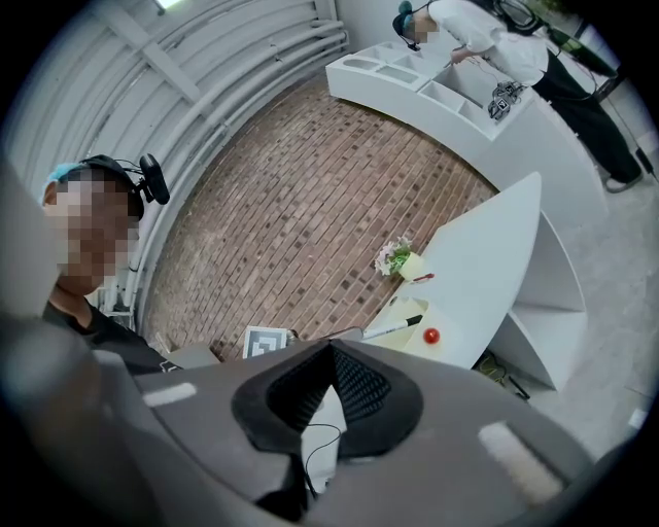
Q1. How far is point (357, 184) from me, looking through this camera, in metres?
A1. approximately 0.82 m

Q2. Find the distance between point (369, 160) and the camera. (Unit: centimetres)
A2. approximately 82 cm

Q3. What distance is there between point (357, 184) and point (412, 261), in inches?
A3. approximately 21 in

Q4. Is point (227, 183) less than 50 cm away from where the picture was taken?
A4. nope

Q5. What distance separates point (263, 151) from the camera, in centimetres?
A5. approximately 93 cm

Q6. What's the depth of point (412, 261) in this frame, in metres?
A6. approximately 0.61 m

